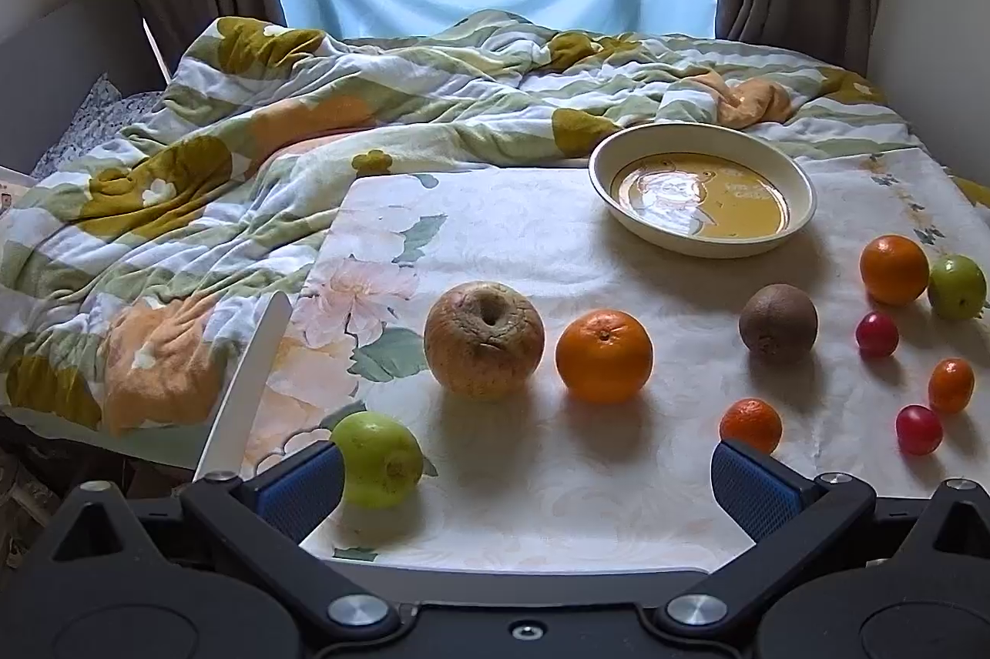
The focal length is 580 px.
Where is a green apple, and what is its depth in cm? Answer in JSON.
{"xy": [379, 458], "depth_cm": 27.5}
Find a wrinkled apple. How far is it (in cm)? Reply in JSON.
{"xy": [484, 340], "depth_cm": 30.9}
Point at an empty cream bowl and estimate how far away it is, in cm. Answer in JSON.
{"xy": [702, 196], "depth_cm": 48.6}
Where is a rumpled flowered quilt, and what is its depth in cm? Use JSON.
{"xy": [165, 207], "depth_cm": 85.3}
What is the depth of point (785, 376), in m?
0.347
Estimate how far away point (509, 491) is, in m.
0.303
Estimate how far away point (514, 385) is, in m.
0.323
